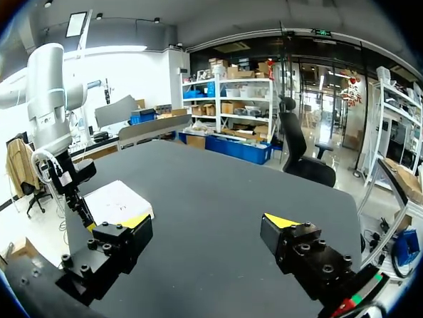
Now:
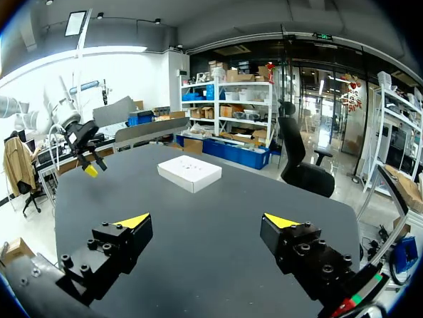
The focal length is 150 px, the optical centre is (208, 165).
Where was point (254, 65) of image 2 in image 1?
[254, 62]
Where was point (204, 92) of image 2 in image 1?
[205, 89]
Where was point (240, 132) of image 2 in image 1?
[241, 128]
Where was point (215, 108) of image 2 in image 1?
[216, 105]
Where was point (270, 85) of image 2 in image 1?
[271, 81]
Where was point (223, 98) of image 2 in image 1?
[224, 94]
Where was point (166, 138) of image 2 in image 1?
[168, 136]
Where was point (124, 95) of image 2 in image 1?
[125, 94]
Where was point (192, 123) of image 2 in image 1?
[194, 120]
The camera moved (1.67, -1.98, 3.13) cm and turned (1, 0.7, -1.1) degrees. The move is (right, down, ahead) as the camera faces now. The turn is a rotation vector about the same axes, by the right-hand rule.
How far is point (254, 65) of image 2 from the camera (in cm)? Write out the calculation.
In image 1: (254, 62)
Lens distortion: too large to triangulate
Depth by eye ≈ 222.5 cm
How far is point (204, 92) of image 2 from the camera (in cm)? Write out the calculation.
In image 1: (205, 89)
Lens distortion: too large to triangulate
Depth by eye ≈ 319.3 cm
